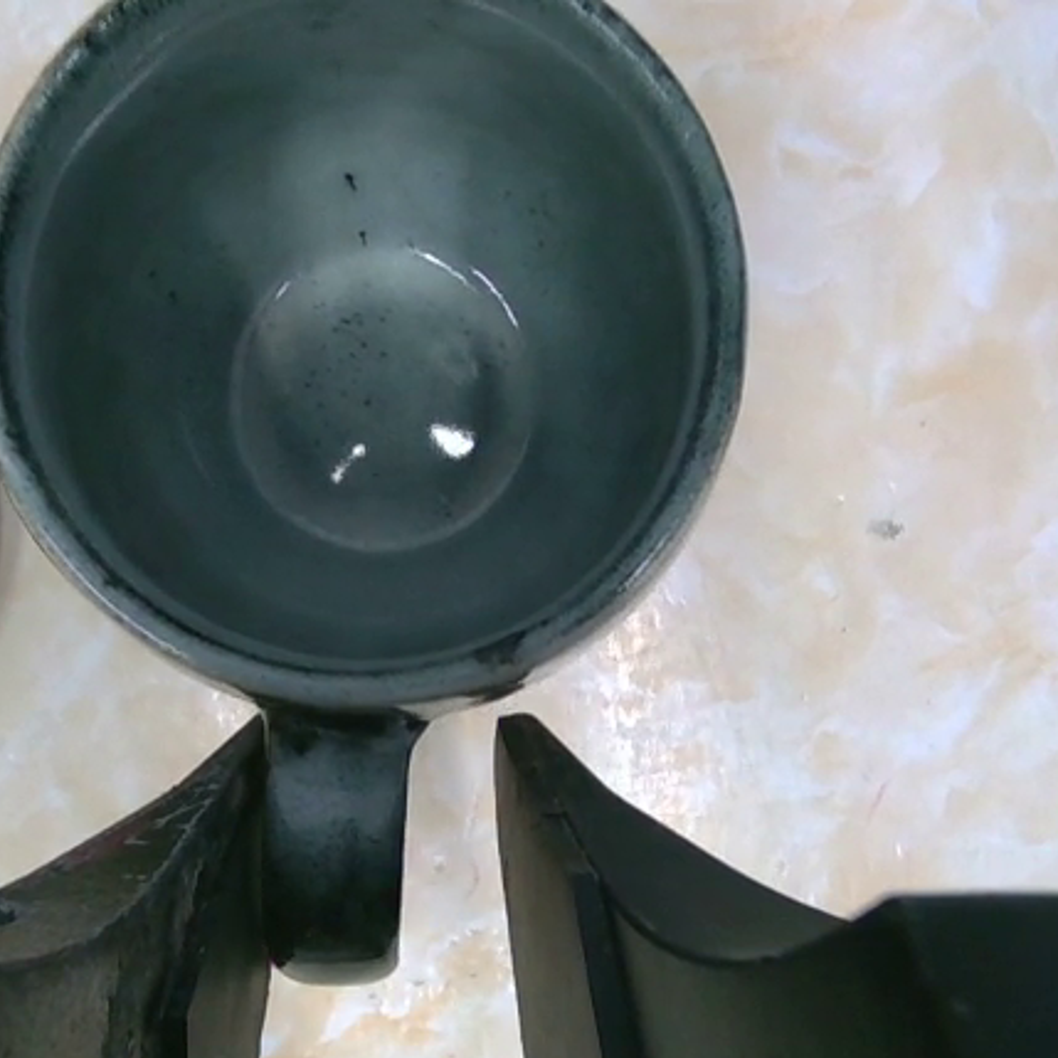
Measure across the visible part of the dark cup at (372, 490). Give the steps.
True size ≈ 7.0 cm
Edges: (11, 490), (704, 490)
Apparent size = 704 − 11 = 693 px
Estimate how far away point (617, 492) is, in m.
0.109
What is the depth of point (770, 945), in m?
0.064
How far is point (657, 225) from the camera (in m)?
0.103
